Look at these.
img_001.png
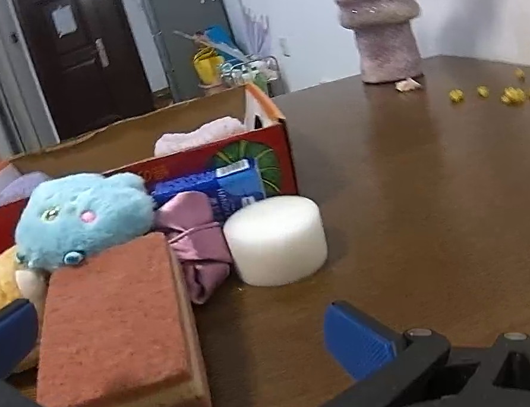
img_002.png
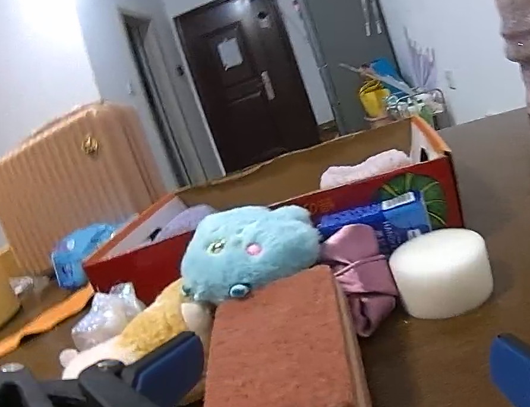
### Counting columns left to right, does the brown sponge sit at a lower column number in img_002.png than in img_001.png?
no

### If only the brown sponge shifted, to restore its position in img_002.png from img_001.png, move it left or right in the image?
right

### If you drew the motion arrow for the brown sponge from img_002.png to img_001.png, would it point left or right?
left

